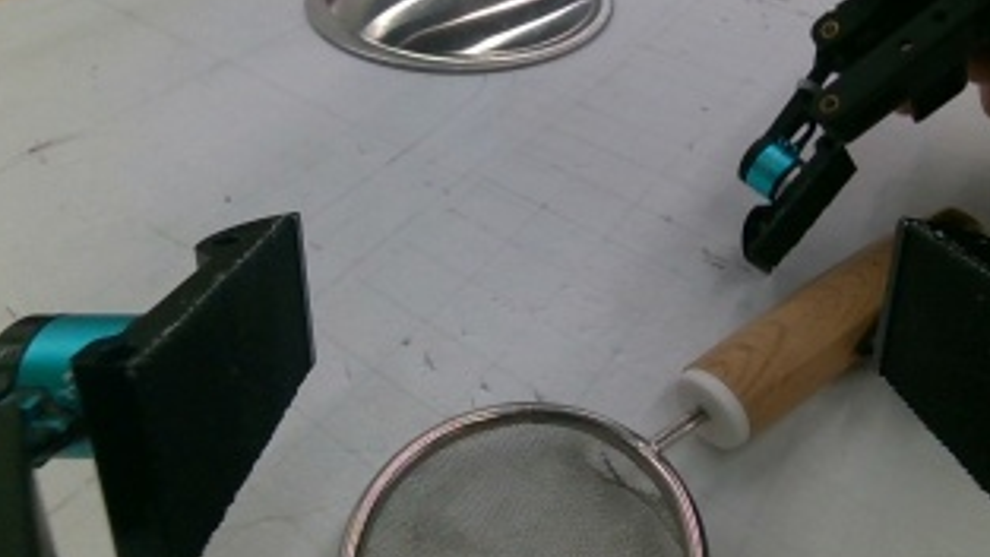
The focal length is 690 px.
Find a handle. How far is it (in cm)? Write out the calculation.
Position in the image: (789, 352)
Endpoints: (778, 307), (827, 380)
Apparent size = sqrt((827 - 778)^2 + (380 - 307)^2) = 88 px
True size: about 2.1 cm
Distance = focal length * true size / apparent size = 690 * 2.1 / 88 = 16.5 cm
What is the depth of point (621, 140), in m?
0.258
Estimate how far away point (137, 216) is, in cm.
21.7
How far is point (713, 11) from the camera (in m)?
0.341
